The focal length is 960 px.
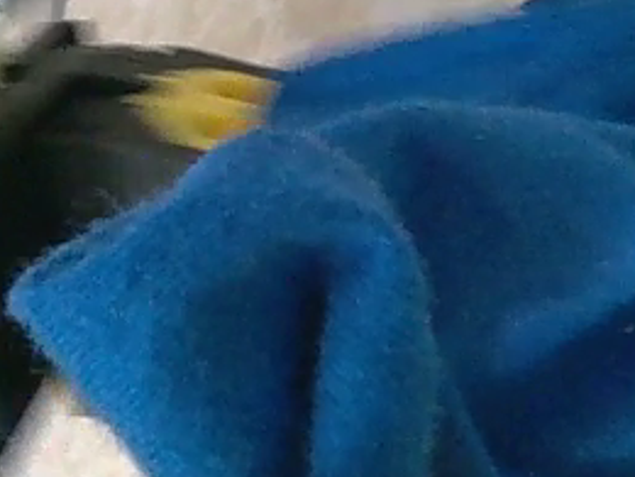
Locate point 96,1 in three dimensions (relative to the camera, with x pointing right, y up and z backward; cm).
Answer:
(-17.6, 18.9, -75.4)

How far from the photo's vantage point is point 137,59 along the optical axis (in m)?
0.20

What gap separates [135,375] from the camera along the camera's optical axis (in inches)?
2.68

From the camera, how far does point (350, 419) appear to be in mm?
65

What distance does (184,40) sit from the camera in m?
0.61

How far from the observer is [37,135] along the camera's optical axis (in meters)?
0.17

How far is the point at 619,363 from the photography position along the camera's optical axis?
12.2 cm

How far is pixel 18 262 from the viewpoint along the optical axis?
16.3 cm

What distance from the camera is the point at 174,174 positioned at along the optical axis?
0.529 ft

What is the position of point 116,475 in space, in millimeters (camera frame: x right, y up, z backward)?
(-117, -136, -564)

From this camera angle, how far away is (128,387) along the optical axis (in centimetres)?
6.9
